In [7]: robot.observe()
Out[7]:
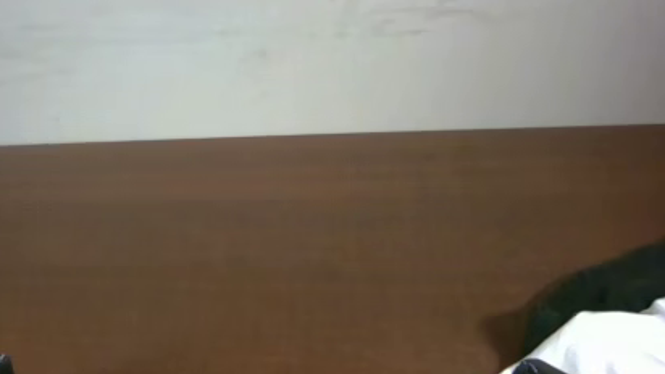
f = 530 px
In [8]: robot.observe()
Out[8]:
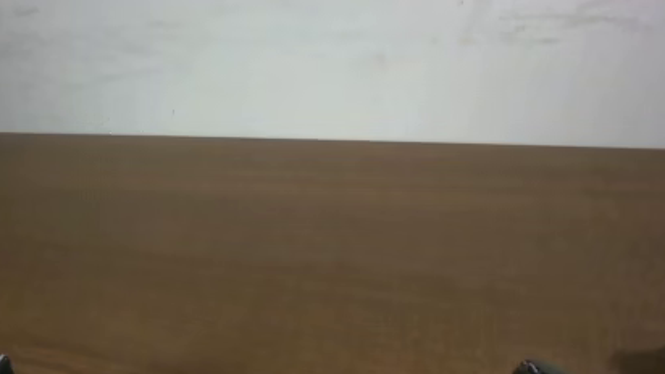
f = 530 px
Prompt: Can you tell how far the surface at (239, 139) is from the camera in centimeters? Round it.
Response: approx. 66 cm

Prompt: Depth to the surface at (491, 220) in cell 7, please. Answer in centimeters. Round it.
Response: approx. 46 cm

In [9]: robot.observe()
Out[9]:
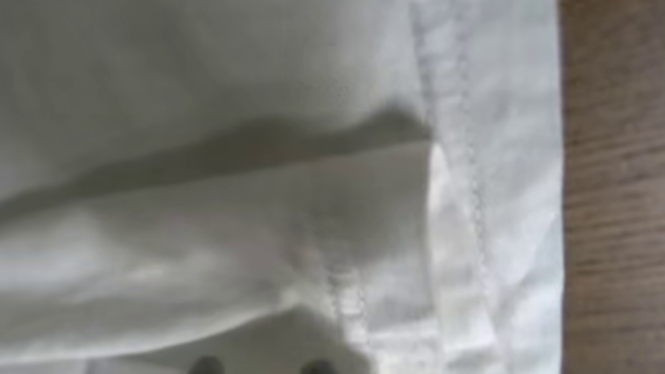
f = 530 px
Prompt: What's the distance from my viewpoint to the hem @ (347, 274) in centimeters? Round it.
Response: approx. 11 cm

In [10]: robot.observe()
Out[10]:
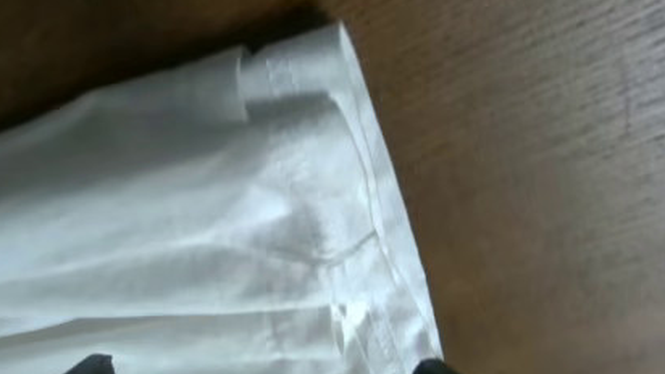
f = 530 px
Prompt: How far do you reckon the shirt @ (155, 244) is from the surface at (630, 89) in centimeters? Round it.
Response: approx. 14 cm

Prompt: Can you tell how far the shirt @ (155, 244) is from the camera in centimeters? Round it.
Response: approx. 15 cm

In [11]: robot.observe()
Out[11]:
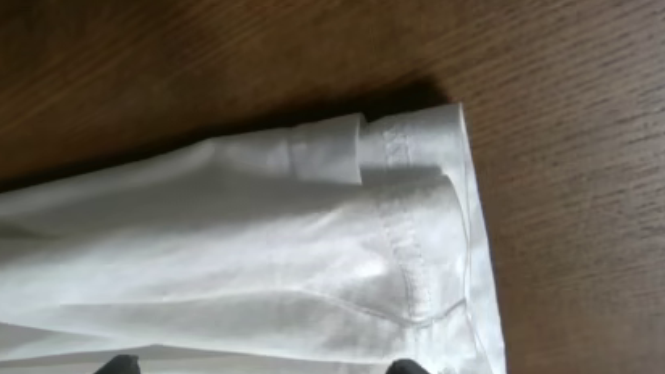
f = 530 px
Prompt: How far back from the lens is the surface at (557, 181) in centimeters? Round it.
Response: approx. 16 cm

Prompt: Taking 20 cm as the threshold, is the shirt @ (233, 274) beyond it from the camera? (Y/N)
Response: N

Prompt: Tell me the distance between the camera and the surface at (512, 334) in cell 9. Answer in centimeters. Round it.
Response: approx. 11 cm

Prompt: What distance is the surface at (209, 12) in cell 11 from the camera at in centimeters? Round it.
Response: approx. 14 cm

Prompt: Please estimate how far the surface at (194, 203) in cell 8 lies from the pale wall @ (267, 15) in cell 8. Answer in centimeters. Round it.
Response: approx. 23 cm

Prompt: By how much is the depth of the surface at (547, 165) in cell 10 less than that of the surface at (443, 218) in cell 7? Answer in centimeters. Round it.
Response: 31 cm

